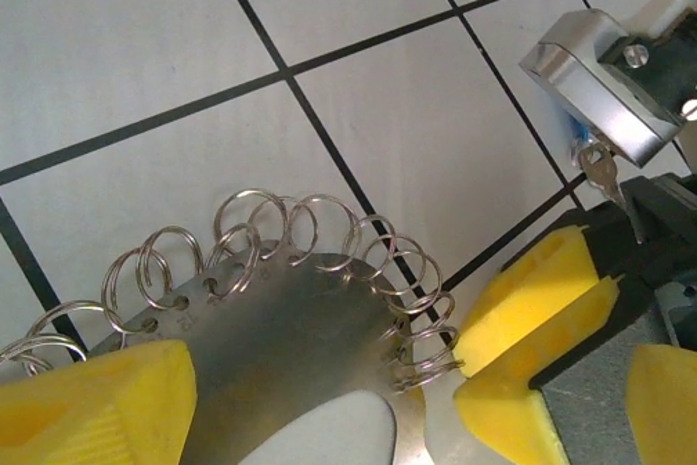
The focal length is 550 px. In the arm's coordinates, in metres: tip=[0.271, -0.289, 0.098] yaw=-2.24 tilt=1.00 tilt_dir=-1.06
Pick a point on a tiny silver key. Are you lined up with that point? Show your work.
Tiny silver key: at (599, 172)
Where the gripper would land, going straight down: (262, 391)
Gap right in the image: about 0.156 m
Gap up in the image: about 0.103 m
Image right, in the arm's axes = (cos(yaw), sin(yaw)) = (cos(-2.24), sin(-2.24)) = (-0.620, -0.784)
Image up, in the arm's axes = (-sin(yaw), cos(yaw)) = (0.784, -0.620)
Move = gap right * image right + gap up * image up = 0.156 * (-0.620, -0.784) + 0.103 * (0.784, -0.620) = (-0.016, -0.186) m
New position = tip + move = (0.271, -0.289) + (-0.016, -0.186) = (0.255, -0.475) m
Distance to move = sqrt((-0.016)^2 + (-0.186)^2) = 0.187 m
Lined up (within 0.02 m)? 0.187 >= 0.02, so no
